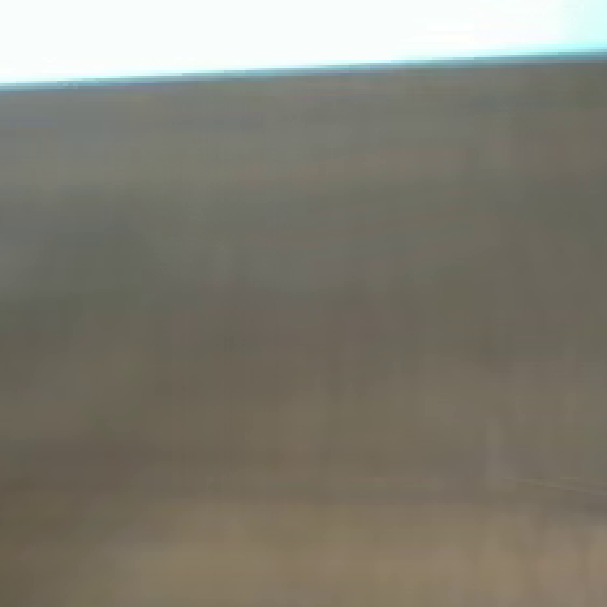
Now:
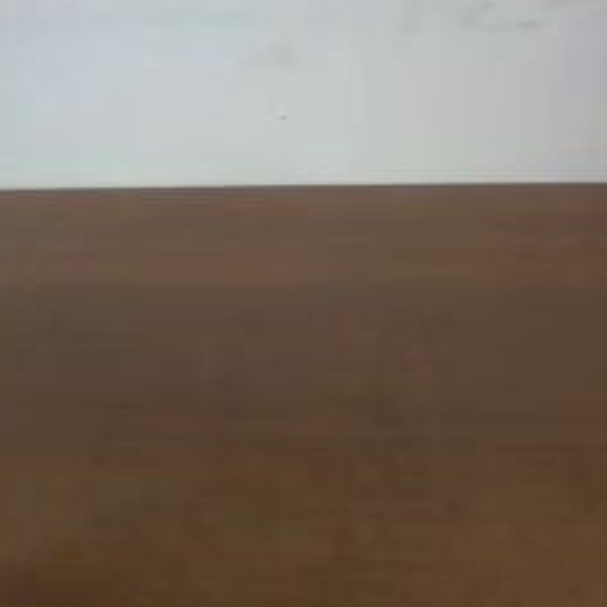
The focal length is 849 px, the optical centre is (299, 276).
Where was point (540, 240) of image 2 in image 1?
[477, 128]
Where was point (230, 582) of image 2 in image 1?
[262, 441]
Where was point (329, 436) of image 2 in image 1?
[318, 325]
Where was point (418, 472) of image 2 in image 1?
[381, 352]
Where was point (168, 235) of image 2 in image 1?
[172, 134]
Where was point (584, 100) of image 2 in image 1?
out of view
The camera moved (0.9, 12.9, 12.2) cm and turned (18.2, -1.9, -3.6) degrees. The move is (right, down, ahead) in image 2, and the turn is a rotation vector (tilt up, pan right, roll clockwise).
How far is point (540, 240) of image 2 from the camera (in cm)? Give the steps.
In image 1: (477, 128)
Lens distortion: small
Without the rotation = (477, 128) rotated by (-18.2, 1.9, 3.6) degrees = (507, 412)
Parallax in y = 412 − 240 = 172 px
Pixels from centre = 412 − 276 = 136 px
Depth = (focal length × move down − pixels from centre × move ahead) / parallax = (849 × 12.9 − 136 × 12.2) / 172 = (10952.1 − 1659.2) / 172 = 9292.9 / 172 = 54.0 cm
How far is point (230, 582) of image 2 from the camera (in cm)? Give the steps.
In image 1: (262, 441)
Lens distortion: small
Without the rotation = (262, 441) rotated by (-18.2, 1.9, 3.6) degrees = (267, 748)
Parallax in y = 748 − 582 = 166 px
Pixels from centre = 748 − 276 = 472 px
Depth = (focal length × move down − pixels from centre × move ahead) / parallax = (849 × 12.9 − 472 × 12.2) / 166 = (10952.1 − 5758.4) / 166 = 5193.7 / 166 = 31.3 cm
